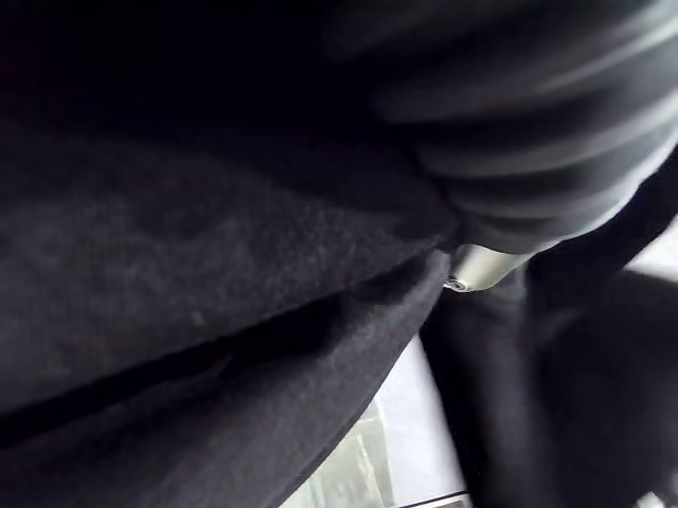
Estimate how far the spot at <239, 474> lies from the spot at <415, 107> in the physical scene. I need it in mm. 94 millimeters
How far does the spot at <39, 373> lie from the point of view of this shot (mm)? 53 millimeters
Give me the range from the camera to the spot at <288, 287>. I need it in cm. 7.5 centimeters
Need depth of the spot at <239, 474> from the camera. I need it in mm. 77 millimeters
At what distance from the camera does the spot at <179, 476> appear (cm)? 6.5 centimeters
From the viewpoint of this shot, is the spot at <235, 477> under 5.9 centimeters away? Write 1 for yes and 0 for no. 0
